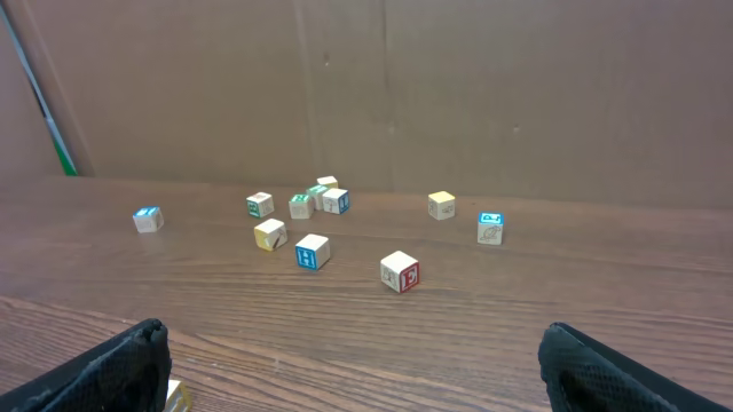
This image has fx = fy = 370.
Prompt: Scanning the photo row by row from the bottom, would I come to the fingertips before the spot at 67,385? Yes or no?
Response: No.

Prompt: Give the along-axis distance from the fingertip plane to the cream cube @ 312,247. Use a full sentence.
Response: In the pointing direction, the distance still to close between the jaws and the cream cube @ 312,247 is 31.2 centimetres.

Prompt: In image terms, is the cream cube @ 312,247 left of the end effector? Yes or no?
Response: yes

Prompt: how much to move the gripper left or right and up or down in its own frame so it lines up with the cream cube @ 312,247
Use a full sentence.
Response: In the end effector's frame, pointing the fingers straight at the cream cube @ 312,247 calls for a shift of 6.3 centimetres to the left and 16.1 centimetres down.

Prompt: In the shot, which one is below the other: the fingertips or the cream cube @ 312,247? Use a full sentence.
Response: The fingertips appear below the cream cube @ 312,247 in the shot.

